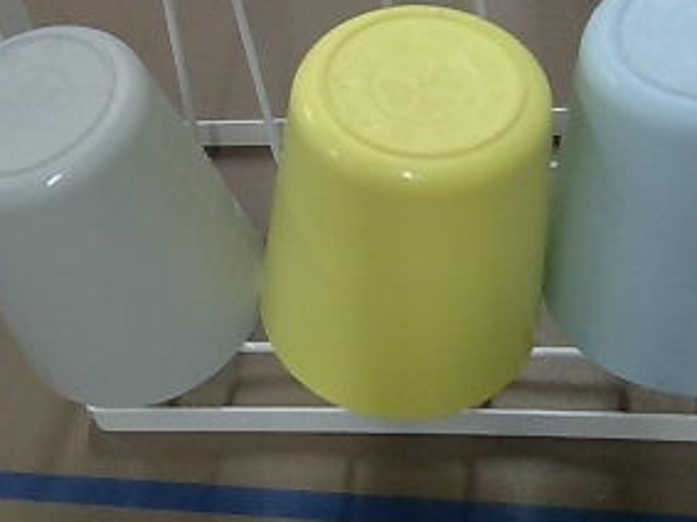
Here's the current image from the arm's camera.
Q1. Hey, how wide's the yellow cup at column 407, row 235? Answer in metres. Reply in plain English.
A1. The estimated width of the yellow cup at column 407, row 235 is 0.063 m.

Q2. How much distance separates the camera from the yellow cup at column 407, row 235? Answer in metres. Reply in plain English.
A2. Along the camera's viewing axis, the yellow cup at column 407, row 235 is 0.248 m out.

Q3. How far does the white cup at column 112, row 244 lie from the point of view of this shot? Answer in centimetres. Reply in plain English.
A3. The distance between the lens and the white cup at column 112, row 244 is 26.3 cm.

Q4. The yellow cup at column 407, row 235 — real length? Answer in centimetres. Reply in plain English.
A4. Measured end to end, the yellow cup at column 407, row 235 is approximately 10.4 cm.

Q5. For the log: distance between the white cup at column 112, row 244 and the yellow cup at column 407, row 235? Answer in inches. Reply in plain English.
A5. The segment joining the white cup at column 112, row 244 and the yellow cup at column 407, row 235 has a length of 2.7 in.

